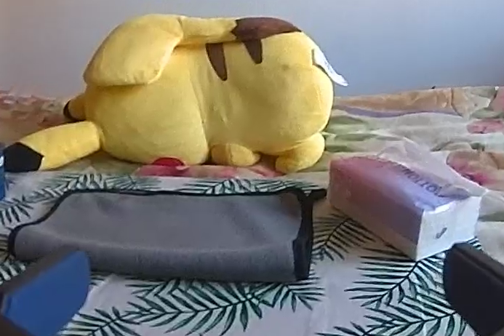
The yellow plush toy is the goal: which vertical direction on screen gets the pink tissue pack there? up
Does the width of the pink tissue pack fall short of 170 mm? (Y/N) Y
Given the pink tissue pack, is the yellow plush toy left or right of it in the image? left
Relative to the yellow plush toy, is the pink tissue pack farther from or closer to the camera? closer
